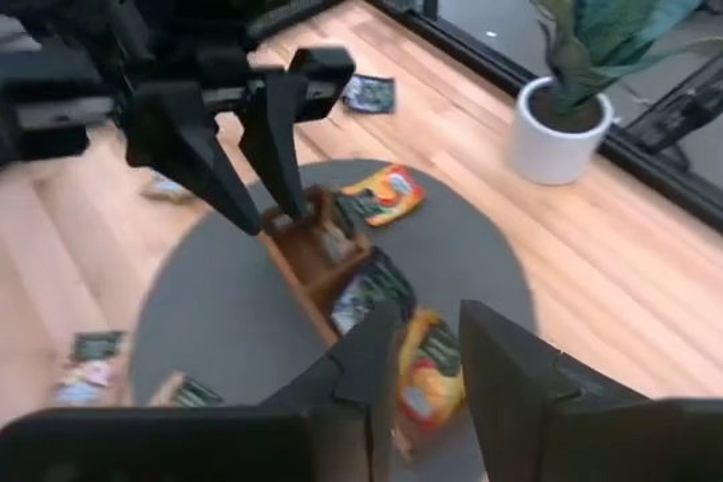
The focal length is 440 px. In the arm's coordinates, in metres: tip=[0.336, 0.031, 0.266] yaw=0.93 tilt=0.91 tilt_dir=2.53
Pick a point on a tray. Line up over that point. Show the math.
Tray: pixel (319, 261)
Spot straight below the gripper: (420, 441)
Gap right in the image ≈ -0.094 m
Gap up in the image ≈ 0.168 m
Image right, in the arm's axes = (cos(yaw), sin(yaw)) = (cos(0.93), sin(0.93)) = (0.598, 0.802)
Image up, in the arm's axes = (-sin(yaw), cos(yaw)) = (-0.802, 0.598)
Move = gap right · image right + gap up · image up = -0.094 · (0.598, 0.802) + 0.168 · (-0.802, 0.598) = (-0.191, 0.025) m
Target = tip + move = (0.336, 0.031) + (-0.191, 0.025) = (0.145, 0.056) m
Distance to move = √((-0.191)² + 0.025²) = 0.193 m
Already lined up (within 0.02 m)? 0.193 ≥ 0.02, so no
